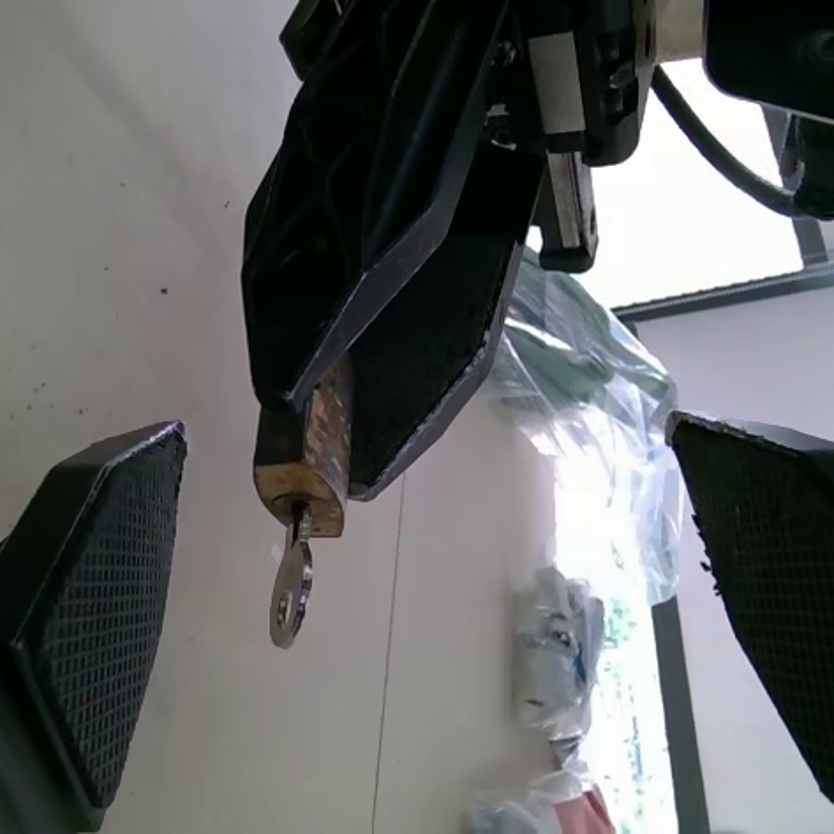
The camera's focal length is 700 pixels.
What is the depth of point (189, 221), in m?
0.219
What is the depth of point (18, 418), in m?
0.154
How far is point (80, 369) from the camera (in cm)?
17.1
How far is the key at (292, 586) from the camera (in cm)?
8.6
